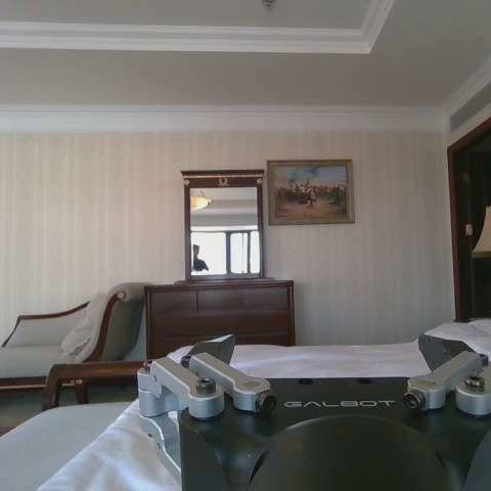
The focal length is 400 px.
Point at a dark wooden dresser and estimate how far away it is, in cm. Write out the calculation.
Pixel: (191, 312)
Edge pixels: (146, 322), (293, 308)
Size in the image = sqrt((293 - 146)^2 + (322 - 308)^2) = 148 px
Real size: about 112.7 cm
Distance = focal length * real size / size in the image = 400 * 112.7 / 148 = 304.6 cm
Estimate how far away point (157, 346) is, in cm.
305.4
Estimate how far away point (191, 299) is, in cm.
311.2
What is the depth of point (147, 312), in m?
3.074
